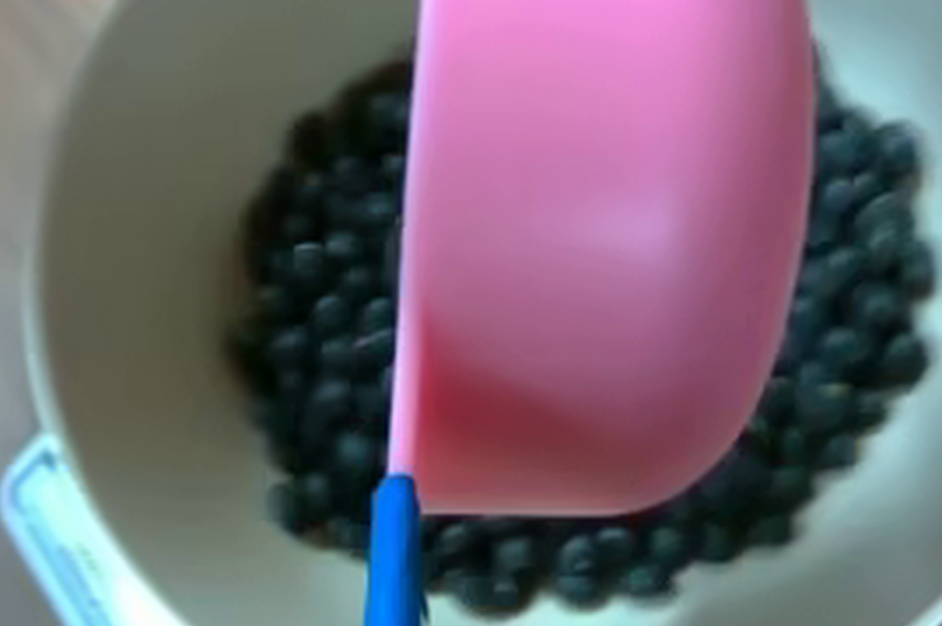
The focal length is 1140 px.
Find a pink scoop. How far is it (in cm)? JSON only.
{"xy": [611, 50], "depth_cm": 10.4}
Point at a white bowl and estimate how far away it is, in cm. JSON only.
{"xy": [260, 8], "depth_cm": 22.3}
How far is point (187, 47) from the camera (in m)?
0.217
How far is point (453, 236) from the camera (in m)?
0.104
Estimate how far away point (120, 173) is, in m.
0.212
